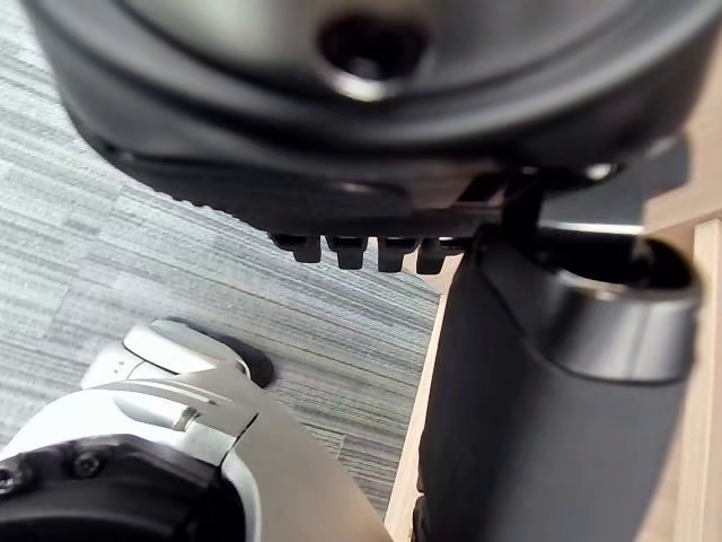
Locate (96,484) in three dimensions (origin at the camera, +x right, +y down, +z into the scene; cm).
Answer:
(-7.3, 5.1, 8.7)

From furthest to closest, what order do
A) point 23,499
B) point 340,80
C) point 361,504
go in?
point 361,504 > point 23,499 > point 340,80

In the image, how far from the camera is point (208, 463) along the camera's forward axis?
9.8 centimetres

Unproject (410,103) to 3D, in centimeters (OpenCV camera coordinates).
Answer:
(0.4, -2.4, 4.3)

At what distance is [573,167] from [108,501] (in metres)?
0.12

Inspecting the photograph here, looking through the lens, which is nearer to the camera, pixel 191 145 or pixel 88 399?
pixel 191 145

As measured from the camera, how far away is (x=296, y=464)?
106 millimetres

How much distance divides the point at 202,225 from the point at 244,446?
0.56 m

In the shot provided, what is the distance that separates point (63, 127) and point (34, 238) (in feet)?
0.60

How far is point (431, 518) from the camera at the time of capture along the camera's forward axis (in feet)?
0.22

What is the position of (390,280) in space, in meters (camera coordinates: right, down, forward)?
(0.028, -0.014, 0.662)

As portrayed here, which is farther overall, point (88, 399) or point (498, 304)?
point (88, 399)

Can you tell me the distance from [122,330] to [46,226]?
189 millimetres

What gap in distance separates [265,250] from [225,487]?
0.54m

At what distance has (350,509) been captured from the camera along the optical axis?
104 mm

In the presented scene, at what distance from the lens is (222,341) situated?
1.820 ft

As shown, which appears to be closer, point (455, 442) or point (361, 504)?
point (455, 442)

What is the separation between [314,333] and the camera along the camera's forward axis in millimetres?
602

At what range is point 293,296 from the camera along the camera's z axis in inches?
23.66

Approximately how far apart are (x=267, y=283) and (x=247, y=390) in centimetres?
47.3

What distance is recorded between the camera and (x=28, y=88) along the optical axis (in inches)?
20.09

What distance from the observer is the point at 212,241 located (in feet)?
1.88

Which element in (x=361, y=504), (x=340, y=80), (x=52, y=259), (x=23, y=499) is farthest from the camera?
(x=52, y=259)
